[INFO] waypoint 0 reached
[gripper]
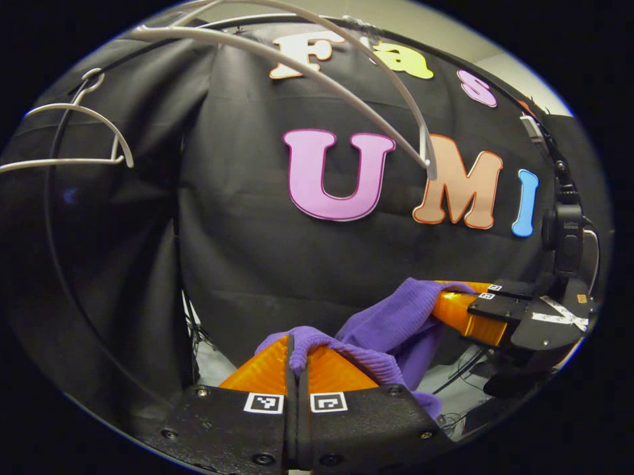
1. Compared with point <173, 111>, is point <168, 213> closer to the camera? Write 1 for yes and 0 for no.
0
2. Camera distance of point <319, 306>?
59.6 cm
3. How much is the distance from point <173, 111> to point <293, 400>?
68.9 cm
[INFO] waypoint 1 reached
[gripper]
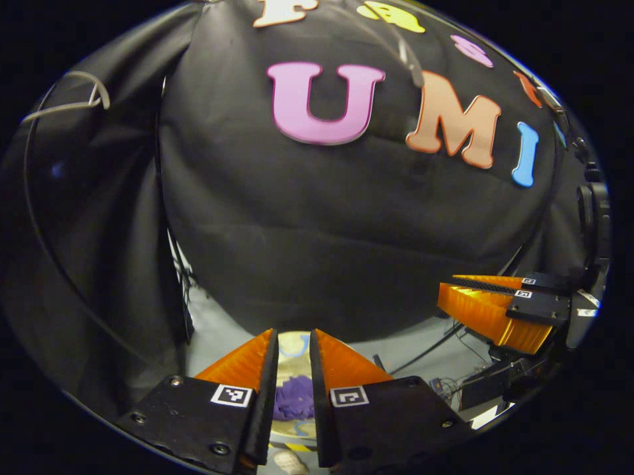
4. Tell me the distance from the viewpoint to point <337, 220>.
57.5 cm
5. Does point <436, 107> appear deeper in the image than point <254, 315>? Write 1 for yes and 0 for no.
0
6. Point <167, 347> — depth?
53.1 cm
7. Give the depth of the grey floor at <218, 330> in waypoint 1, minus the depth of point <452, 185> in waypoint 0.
21.5 cm
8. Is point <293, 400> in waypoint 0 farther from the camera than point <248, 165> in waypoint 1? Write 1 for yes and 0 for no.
0
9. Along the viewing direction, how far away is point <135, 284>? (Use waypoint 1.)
43.1 cm
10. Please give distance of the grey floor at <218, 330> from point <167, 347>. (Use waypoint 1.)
23.4 cm
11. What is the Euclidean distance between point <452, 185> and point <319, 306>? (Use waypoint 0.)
55.0 cm
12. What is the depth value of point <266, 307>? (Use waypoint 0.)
58.7 cm
